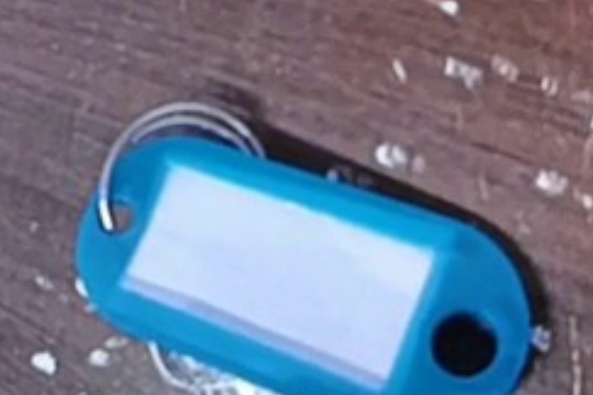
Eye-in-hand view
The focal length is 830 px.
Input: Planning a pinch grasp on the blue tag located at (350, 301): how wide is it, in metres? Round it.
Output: Just about 0.02 metres.
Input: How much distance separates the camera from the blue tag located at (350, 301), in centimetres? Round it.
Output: 8 centimetres or so.
